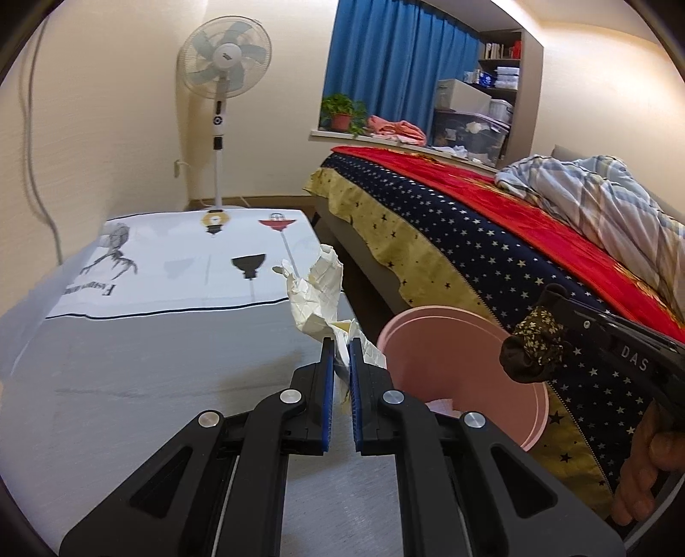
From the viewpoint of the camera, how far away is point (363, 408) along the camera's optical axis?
74 mm

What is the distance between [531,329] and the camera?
15.8 centimetres

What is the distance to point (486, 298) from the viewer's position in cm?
38.2

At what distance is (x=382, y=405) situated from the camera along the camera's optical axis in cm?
7.4

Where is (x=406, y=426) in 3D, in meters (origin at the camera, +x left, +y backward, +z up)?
(-0.018, -0.063, -0.041)

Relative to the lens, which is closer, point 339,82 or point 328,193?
point 328,193

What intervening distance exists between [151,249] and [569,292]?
2.170ft

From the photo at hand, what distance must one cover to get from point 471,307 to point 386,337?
194 mm

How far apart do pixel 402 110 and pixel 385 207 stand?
2.000m

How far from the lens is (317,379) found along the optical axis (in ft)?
0.290

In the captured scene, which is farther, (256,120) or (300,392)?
(256,120)

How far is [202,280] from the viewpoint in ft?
1.111

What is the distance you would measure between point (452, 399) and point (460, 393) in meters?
0.020

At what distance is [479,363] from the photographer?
374mm

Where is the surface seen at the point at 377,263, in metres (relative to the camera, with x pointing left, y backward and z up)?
(-0.095, -0.711, 0.045)

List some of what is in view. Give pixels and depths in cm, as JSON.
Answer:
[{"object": "standing fan", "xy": [223, 86], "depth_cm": 89.3}, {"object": "grey table", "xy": [128, 385], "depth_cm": 17.9}, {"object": "white printed cloth", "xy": [180, 266], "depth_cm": 36.0}, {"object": "crumpled white paper wrapper", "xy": [317, 291], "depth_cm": 15.3}, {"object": "pink bin", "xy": [428, 334], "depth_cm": 38.3}]

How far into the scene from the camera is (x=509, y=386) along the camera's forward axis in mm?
320

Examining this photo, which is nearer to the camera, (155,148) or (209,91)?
(155,148)
